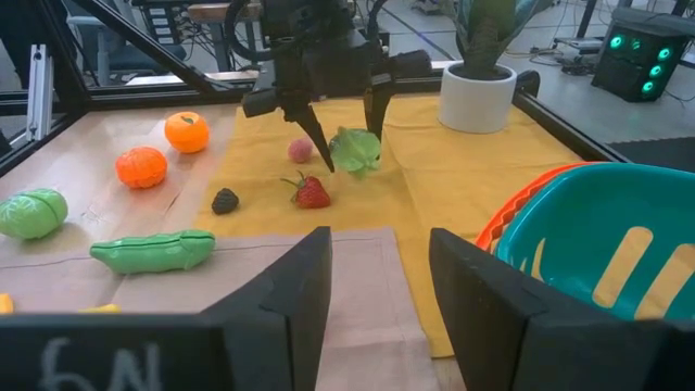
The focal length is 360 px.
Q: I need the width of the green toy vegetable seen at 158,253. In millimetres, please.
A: 29
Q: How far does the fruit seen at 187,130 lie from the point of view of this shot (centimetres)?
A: 44.1
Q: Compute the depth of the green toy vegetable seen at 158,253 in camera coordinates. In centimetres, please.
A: 28.2
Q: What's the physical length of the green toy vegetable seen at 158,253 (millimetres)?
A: 89
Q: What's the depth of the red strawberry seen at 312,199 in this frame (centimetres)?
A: 35.4
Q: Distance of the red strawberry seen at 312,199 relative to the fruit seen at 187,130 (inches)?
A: 8.0
